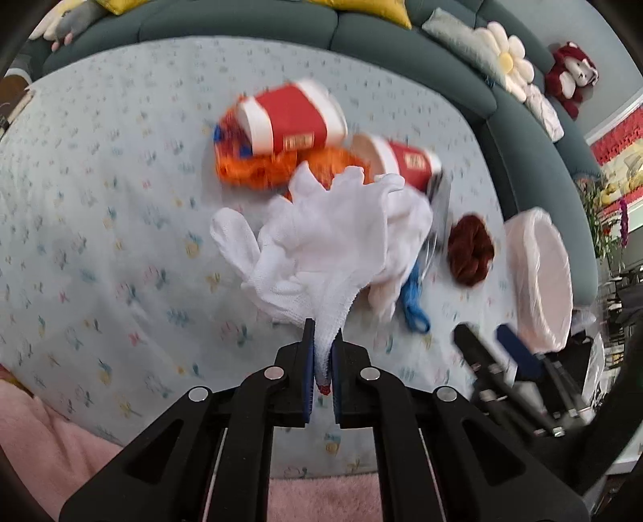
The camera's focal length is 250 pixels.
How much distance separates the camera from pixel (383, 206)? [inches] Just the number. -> 4.8
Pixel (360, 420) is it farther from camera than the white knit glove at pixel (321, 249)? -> No.
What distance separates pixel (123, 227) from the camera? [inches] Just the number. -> 6.4
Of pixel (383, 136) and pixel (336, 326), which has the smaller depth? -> pixel (336, 326)
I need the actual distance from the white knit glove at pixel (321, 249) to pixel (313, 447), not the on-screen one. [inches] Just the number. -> 6.1
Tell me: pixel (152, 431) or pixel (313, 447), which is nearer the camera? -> pixel (152, 431)
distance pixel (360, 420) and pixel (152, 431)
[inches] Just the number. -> 2.4
